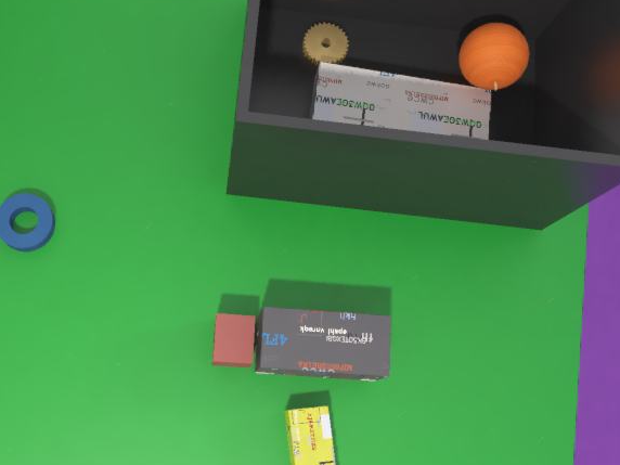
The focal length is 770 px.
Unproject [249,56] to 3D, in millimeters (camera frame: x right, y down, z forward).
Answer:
(-56, -162, 710)

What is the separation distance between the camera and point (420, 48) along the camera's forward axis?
38.75 inches

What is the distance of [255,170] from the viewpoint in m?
0.816

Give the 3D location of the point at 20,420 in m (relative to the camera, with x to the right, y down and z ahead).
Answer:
(-0.313, 0.203, 0.805)

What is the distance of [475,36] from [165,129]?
375mm

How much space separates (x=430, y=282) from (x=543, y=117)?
0.803ft

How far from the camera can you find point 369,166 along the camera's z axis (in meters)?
0.780

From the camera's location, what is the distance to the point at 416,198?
2.847 feet

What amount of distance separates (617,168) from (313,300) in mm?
343

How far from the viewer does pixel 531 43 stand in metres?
1.008

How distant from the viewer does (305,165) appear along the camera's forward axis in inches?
31.08

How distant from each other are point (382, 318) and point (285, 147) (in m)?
0.210

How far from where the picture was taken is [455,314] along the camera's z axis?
905 mm

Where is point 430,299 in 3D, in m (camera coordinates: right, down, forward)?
(0.139, 0.078, 0.906)

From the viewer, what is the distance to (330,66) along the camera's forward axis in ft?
2.991

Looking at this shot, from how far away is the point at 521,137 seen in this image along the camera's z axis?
0.972 m
